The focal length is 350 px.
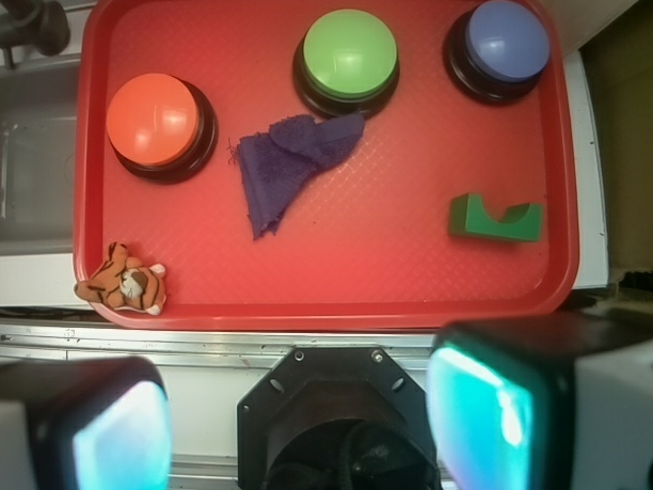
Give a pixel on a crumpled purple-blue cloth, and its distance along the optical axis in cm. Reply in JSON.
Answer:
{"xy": [289, 161], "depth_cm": 27.7}

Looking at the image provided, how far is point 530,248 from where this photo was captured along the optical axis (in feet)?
1.00

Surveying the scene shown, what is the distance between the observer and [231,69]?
29.6 cm

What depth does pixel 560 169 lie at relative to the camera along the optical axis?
29.7 centimetres

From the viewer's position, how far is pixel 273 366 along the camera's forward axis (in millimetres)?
277

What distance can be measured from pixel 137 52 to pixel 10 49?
12.8 centimetres

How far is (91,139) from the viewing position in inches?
10.79

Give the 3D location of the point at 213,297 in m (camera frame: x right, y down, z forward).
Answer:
(-0.091, 0.042, 0.281)

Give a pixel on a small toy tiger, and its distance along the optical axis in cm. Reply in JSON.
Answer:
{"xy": [122, 285], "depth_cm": 25.4}

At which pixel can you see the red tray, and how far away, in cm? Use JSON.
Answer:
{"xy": [407, 279], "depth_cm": 29.4}

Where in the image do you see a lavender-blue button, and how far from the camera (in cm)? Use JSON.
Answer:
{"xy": [503, 44], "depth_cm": 27.5}

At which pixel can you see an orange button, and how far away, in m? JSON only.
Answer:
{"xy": [157, 123], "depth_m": 0.255}

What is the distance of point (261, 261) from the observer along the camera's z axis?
0.937 ft

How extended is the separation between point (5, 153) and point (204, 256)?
20.6 cm

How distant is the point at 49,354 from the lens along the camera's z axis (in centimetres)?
26.6

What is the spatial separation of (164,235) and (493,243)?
0.901 feet

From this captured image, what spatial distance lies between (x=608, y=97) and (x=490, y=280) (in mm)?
204

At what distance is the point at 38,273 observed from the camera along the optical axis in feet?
0.89

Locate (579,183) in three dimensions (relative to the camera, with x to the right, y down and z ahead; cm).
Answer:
(23.1, -5.6, 31.9)

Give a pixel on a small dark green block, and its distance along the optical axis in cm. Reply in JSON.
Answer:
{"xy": [496, 230], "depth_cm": 27.0}
